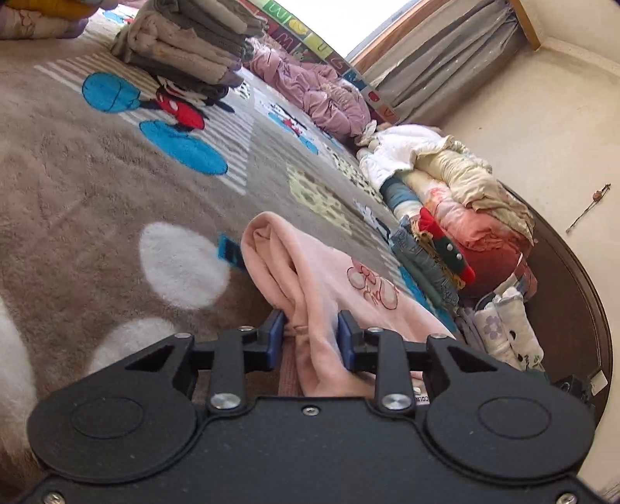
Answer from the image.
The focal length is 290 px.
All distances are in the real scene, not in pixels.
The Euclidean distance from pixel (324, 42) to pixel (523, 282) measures 1.67 m.
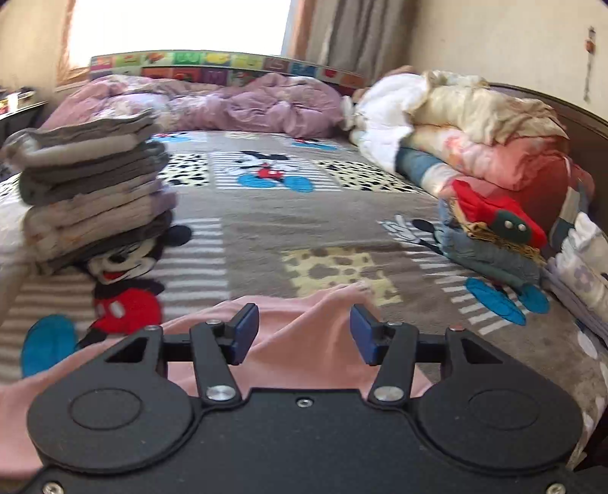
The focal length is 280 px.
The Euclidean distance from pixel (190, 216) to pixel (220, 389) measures 0.44 m.
